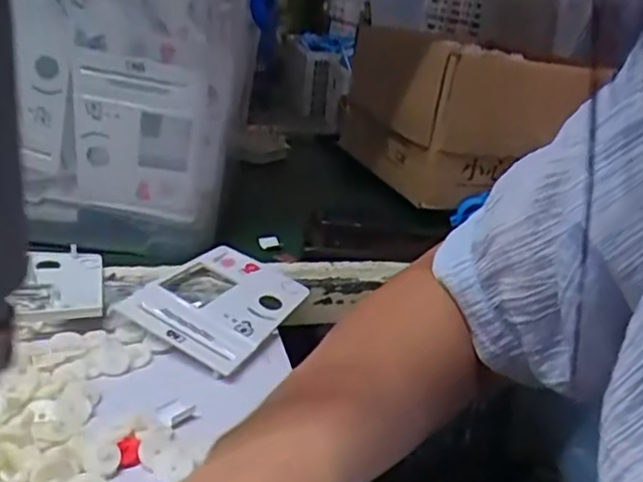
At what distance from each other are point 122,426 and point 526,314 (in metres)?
0.265

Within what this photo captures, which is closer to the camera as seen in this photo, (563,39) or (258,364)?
(258,364)

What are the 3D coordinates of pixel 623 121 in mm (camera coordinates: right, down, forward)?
(126, -50, 276)

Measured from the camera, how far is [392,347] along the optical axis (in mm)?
326

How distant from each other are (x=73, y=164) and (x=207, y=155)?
0.127 meters

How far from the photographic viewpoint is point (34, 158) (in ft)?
2.089

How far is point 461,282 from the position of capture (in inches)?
14.33

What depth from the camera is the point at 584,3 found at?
52.69 inches

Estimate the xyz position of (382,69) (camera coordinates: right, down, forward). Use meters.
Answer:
(0.089, -0.252, 0.976)

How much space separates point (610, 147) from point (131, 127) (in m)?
0.466

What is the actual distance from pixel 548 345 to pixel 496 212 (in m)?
0.071

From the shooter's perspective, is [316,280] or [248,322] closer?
[248,322]

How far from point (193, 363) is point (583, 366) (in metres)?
0.293

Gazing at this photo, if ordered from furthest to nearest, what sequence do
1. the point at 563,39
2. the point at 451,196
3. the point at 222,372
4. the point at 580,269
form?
the point at 563,39, the point at 451,196, the point at 222,372, the point at 580,269

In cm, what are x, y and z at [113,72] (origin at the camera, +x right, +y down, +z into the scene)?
(-19.1, -15.5, 60.9)

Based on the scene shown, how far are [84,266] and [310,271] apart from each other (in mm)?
213

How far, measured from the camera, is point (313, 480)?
0.725 feet

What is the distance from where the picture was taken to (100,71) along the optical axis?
621 mm

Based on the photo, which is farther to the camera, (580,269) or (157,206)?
(157,206)

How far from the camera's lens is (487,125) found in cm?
76.9

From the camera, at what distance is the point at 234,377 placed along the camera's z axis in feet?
1.636

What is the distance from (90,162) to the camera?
63.9cm

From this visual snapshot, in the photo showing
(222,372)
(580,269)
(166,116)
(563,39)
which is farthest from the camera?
(563,39)
